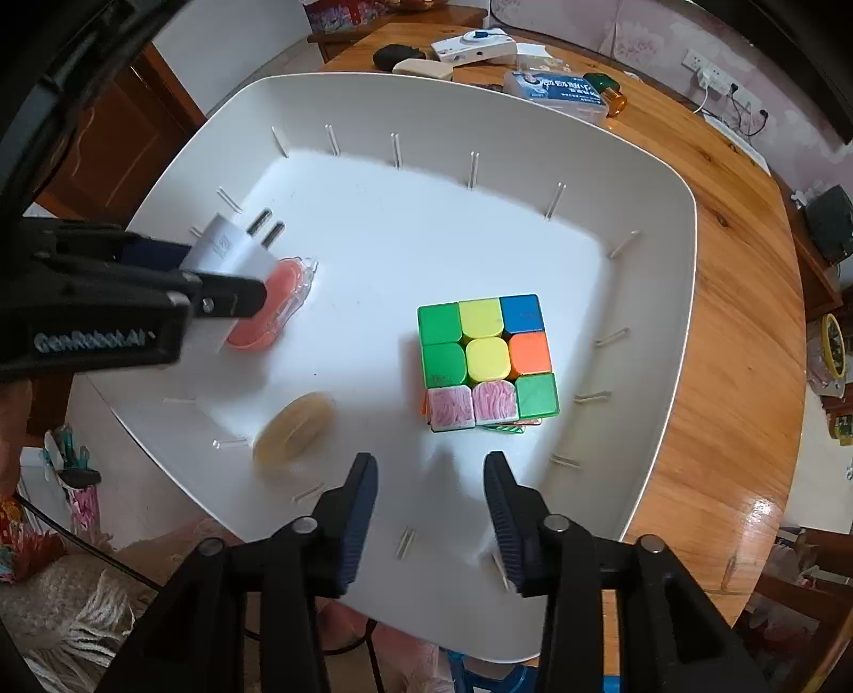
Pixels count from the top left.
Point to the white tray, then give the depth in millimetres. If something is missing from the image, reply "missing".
(661, 176), 116 mm
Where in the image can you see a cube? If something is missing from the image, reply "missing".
(485, 360)
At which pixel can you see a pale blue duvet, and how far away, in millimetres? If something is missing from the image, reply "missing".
missing
